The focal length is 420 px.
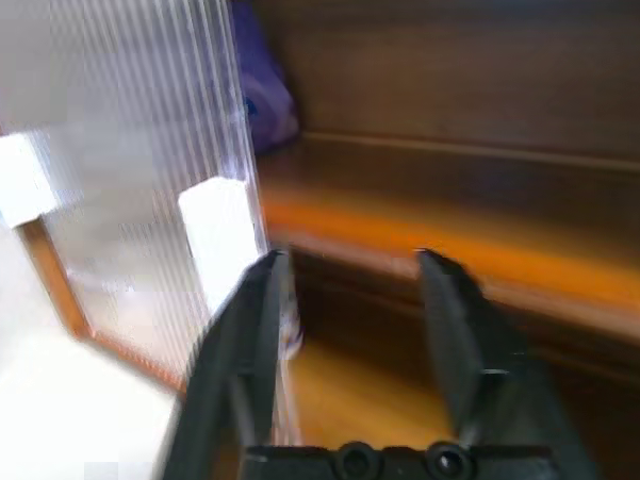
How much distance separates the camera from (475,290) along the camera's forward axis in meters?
0.089

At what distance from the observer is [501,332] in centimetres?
7.9

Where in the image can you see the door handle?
(222, 242)

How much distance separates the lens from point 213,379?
0.071 metres

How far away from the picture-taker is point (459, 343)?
0.079 meters

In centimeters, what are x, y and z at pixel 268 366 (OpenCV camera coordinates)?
(-0.9, 2.3, 7.7)

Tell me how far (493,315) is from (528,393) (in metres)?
0.017

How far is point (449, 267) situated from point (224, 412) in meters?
0.058

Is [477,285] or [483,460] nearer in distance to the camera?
[483,460]

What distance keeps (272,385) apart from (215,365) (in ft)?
0.037

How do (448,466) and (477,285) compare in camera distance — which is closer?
(448,466)

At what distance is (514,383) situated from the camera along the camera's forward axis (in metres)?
0.070

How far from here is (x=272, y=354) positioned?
8.0cm

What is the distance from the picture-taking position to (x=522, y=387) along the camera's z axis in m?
0.069

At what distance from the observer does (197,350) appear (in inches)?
3.03

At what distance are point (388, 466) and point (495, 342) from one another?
3.1 centimetres

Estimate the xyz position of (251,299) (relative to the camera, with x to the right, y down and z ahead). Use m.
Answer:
(-0.014, 0.012, 0.087)

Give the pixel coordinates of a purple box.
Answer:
(261, 90)
